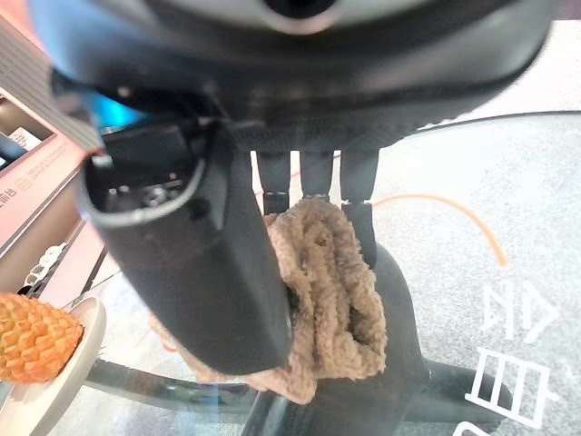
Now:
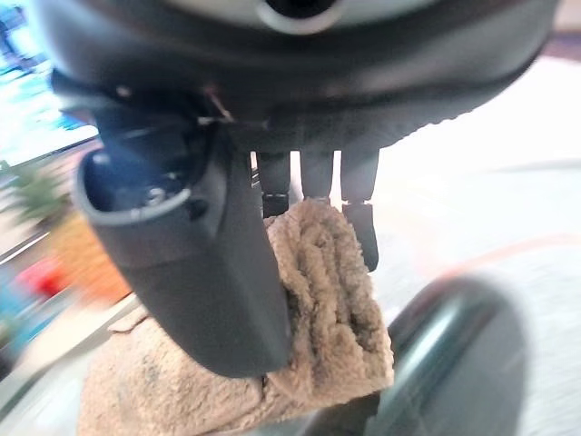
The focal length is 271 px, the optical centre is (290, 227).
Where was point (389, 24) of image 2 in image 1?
on the gripper
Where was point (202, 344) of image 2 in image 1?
on the gripper
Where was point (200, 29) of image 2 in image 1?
on the gripper
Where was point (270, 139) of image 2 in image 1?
on the gripper
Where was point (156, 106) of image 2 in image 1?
on the gripper
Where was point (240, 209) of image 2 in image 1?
on the gripper
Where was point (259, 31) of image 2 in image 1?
on the gripper
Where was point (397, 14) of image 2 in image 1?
on the gripper
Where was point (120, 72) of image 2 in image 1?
on the gripper
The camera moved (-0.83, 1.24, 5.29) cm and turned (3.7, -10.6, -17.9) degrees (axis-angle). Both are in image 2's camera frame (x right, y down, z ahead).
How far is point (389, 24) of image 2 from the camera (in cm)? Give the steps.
In image 1: it moves with the camera, so can't triangulate
Estimated depth ≈ 4.1 cm
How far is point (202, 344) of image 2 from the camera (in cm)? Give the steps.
In image 1: it moves with the camera, so can't triangulate
Estimated depth ≈ 7.1 cm
